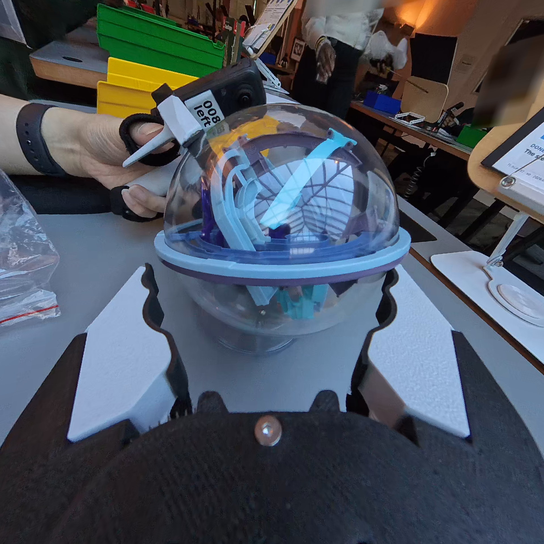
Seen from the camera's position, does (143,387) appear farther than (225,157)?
No

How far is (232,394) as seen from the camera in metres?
0.17

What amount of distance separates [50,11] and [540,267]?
1.73 m

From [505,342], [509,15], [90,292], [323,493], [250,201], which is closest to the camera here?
[323,493]

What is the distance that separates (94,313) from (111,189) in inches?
5.14

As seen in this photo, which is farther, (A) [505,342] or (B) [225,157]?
(A) [505,342]

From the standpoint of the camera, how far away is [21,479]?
1.83 inches

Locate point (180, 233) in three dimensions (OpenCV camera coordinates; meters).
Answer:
(-0.047, -0.020, 0.118)

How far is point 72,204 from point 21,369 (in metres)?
0.19

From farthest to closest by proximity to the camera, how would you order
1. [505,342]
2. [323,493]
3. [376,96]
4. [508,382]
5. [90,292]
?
[376,96] > [505,342] > [508,382] > [90,292] > [323,493]

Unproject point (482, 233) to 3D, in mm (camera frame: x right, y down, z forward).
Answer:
(2040, -374, 2207)

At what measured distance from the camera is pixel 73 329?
0.587 feet

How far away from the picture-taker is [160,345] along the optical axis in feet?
0.24

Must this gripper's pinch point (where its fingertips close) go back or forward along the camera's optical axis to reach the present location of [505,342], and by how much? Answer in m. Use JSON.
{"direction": "forward", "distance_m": 0.127}

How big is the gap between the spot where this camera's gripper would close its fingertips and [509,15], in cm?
565.6

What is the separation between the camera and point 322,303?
0.11 metres

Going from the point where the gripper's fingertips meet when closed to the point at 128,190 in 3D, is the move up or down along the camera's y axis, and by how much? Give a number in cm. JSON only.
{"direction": "up", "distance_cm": 6.2}

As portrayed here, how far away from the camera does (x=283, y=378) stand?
189mm

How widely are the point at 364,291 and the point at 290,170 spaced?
2.81 inches

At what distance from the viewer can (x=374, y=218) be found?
4.37 inches

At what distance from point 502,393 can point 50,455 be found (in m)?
0.11

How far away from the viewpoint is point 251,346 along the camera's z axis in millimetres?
199

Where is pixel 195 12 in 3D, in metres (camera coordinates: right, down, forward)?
(-1.639, -5.587, 4.916)

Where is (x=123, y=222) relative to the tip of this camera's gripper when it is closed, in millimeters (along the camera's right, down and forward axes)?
(-179, -46, 124)

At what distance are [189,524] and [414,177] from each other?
1.96 meters

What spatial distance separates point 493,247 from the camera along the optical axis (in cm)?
102.5

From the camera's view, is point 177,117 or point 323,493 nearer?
point 323,493
